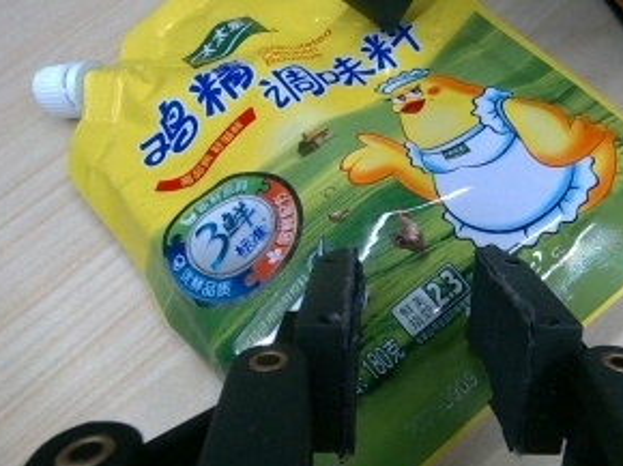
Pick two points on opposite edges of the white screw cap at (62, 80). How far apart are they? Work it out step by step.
Real size ≈ 2.0 cm
Edges: (52, 112), (68, 63)
Size in the image = √((68 − 52)² + (112 − 63)²) = 52 px
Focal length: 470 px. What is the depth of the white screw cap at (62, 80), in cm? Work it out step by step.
Depth = focal length × real size ÷ size in the image = 470 × 2.0 ÷ 52 = 18.1 cm
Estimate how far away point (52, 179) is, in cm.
17.9
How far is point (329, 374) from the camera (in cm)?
7.1
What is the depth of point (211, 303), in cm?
12.1
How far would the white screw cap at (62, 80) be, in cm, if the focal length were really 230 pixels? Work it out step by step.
Depth = focal length × real size ÷ size in the image = 230 × 2.0 ÷ 52 = 8.8 cm
